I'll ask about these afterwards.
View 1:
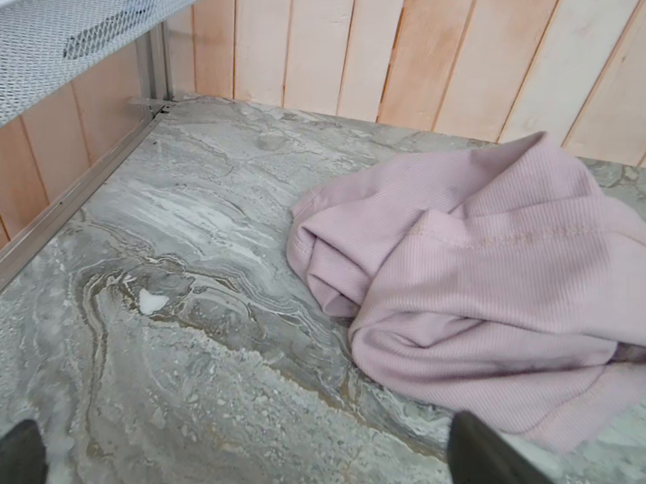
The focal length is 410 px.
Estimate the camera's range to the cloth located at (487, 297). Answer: About 225 mm from the camera.
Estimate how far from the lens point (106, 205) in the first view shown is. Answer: 321 mm, roughly.
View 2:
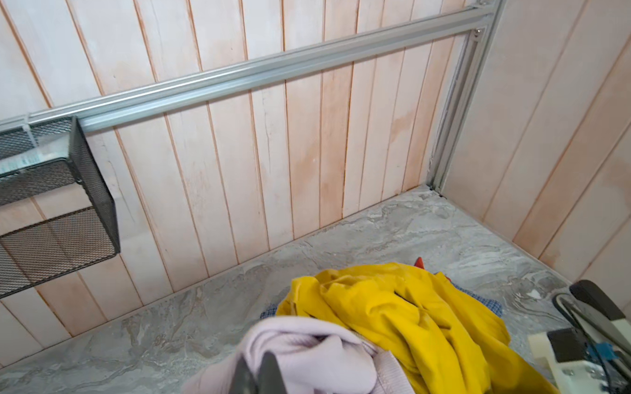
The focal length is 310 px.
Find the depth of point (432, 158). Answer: Close to 876 mm.
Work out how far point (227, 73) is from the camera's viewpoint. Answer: Roughly 425 mm from the viewpoint.
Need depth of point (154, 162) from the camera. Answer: Somewhere near 470 mm.
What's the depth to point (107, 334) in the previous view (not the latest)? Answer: I'd estimate 242 mm.
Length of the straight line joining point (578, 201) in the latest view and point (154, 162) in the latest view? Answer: Somewhere around 769 mm.
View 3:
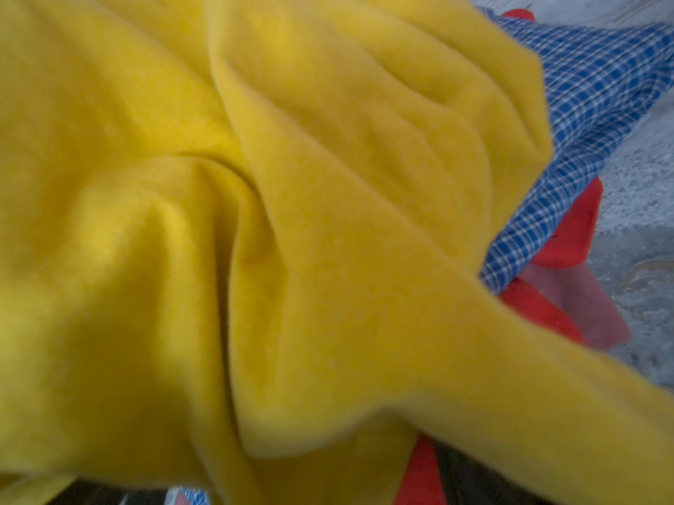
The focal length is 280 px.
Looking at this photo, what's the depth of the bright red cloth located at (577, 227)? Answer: I'd estimate 137 mm.
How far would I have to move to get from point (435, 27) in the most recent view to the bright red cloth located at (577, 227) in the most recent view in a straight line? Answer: Roughly 106 mm in a straight line.
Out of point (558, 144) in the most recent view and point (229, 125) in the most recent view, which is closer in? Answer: Point (229, 125) in the most recent view is closest.
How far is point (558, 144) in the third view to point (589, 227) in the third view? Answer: They're about 49 mm apart.
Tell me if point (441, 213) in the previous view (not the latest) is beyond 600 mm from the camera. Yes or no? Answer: yes
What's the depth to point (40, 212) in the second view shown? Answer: Looks like 401 mm.
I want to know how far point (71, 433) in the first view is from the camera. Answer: Maybe 201 mm.
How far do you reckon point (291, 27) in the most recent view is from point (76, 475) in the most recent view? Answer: Around 102 mm, point to point.
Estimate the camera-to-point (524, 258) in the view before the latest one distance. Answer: The camera is 713 mm from point (524, 258) in the view before the latest one.
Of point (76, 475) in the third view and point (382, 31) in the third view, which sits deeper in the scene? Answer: Point (382, 31) in the third view is deeper.
